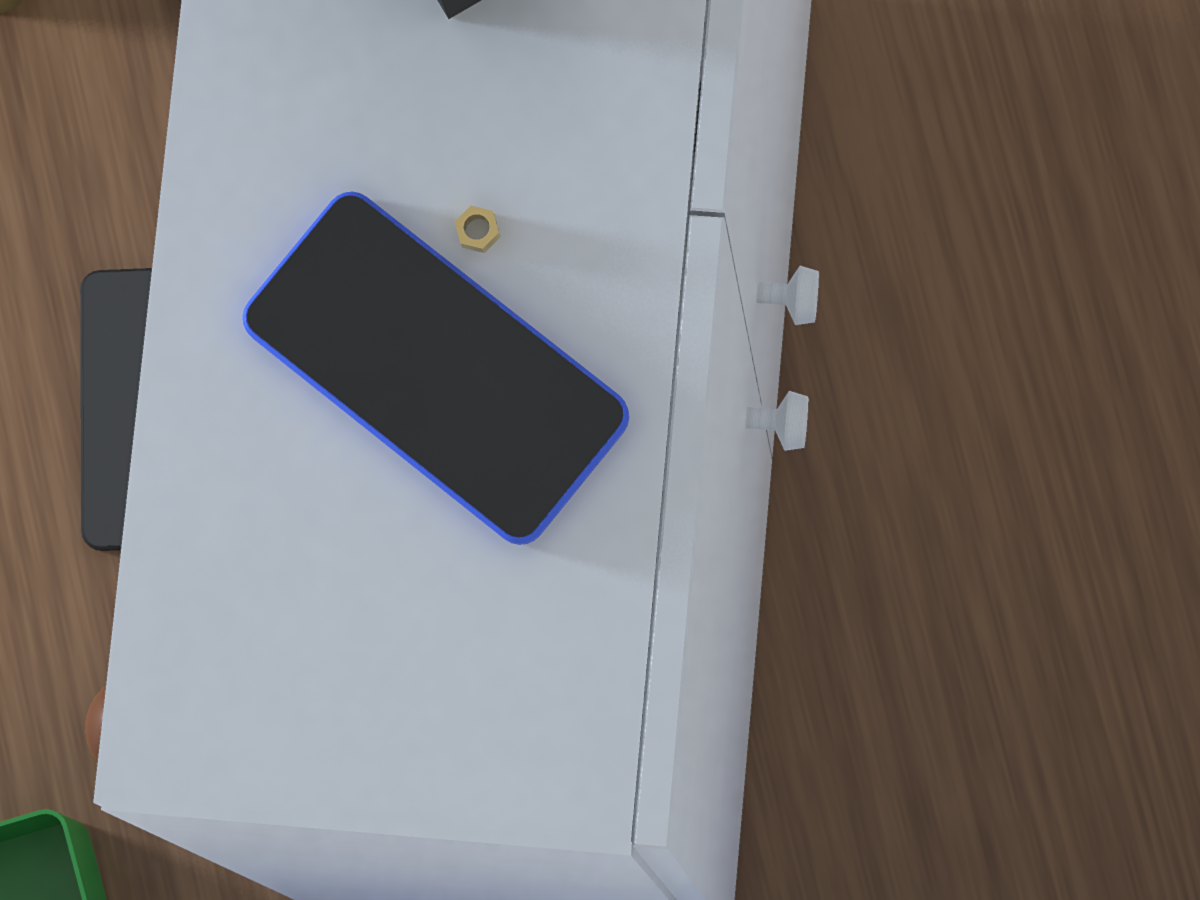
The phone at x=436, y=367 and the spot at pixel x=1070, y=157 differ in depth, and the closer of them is the phone at x=436, y=367.
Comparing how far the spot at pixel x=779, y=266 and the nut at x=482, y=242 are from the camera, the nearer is the nut at x=482, y=242.
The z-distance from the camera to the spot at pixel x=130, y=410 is 7.6 ft.
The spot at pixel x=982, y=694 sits 7.5 ft from the camera.
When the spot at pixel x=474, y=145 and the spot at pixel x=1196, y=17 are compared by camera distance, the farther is the spot at pixel x=1196, y=17.
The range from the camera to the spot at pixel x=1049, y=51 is 7.6 ft.
